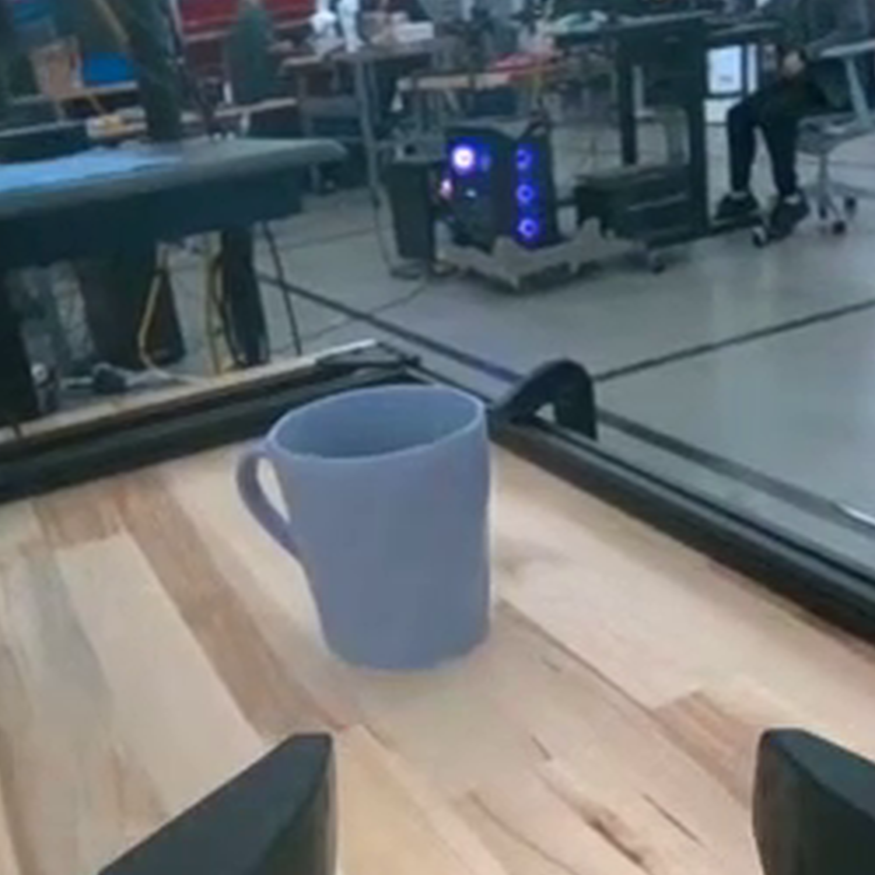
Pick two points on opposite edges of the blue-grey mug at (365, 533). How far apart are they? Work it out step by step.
True size ≈ 11.6 cm
Edge pixels: (365, 390), (365, 666)
Apparent size = 666 - 390 = 276 px
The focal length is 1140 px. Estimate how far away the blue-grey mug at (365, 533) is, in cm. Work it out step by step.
Depth = focal length · true size / apparent size = 1140 · 11.6 / 276 = 47.9 cm
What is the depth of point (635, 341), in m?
4.082
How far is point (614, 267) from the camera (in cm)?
509.9
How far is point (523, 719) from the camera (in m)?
0.437
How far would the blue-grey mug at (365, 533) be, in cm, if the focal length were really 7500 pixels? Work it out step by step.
Depth = focal length · true size / apparent size = 7500 · 11.6 / 276 = 315.2 cm
